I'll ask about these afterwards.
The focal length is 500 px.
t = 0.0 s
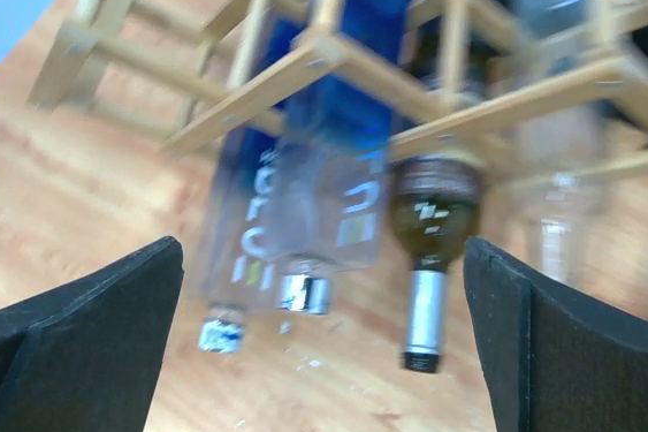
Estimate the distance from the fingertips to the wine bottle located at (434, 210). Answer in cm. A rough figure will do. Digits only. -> 23
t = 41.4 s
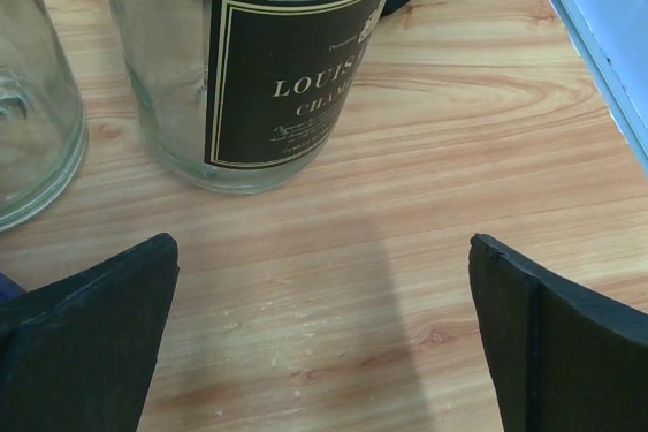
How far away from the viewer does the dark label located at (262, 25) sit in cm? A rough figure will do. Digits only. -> 12
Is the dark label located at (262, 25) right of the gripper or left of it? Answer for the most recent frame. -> left
